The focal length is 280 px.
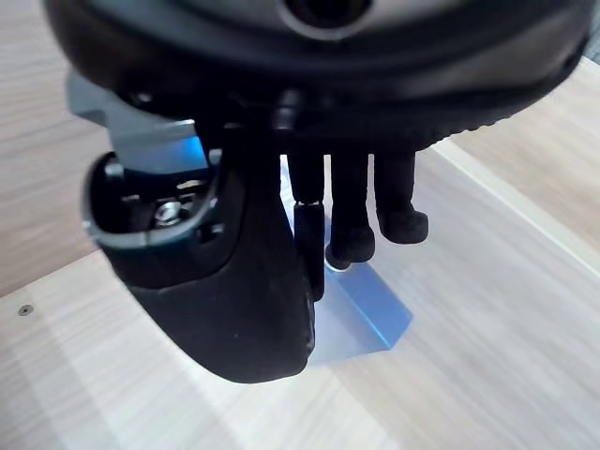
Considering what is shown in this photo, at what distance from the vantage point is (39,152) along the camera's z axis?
24.9cm

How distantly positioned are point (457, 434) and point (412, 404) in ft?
0.154

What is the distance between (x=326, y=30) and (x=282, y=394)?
38.6cm

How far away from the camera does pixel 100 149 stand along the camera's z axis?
0.287 m

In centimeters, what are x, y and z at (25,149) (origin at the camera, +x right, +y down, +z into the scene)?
(-24.0, -7.1, 24.0)

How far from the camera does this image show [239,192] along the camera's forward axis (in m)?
0.054

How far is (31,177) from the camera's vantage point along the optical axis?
0.259 m

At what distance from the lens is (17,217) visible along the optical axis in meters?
0.276

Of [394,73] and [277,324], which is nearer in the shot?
[394,73]

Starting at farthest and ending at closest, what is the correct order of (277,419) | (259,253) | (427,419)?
(277,419), (427,419), (259,253)

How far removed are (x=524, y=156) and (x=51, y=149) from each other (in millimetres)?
363

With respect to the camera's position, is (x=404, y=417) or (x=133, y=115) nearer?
(x=133, y=115)

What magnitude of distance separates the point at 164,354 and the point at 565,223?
0.378m

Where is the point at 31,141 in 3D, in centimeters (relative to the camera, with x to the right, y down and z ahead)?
(-23.4, -7.8, 23.9)

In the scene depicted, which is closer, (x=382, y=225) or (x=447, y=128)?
(x=447, y=128)

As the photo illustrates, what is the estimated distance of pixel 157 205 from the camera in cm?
5.0

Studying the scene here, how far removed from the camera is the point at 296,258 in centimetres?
8.1

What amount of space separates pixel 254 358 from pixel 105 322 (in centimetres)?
34.4

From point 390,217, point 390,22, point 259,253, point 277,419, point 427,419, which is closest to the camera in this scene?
point 390,22

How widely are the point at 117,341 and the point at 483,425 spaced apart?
15.15 inches

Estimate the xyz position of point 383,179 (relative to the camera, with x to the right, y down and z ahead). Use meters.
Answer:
(0.032, -0.022, 0.117)

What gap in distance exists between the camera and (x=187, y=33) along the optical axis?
38 mm

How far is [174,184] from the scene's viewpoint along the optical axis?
0.051 m
